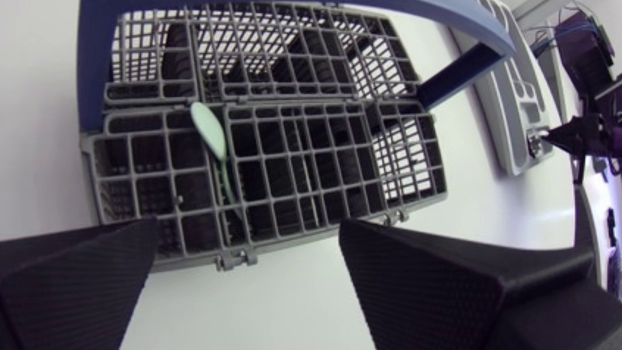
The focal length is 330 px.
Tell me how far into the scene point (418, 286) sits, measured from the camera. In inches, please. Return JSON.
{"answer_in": 2.8}
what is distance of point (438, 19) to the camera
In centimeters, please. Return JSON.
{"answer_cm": 10.9}
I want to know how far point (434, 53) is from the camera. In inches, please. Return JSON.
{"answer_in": 18.8}
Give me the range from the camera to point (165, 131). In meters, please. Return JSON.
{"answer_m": 0.138}
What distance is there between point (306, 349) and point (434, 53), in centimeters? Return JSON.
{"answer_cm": 44.5}
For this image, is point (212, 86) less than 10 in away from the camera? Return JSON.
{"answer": true}
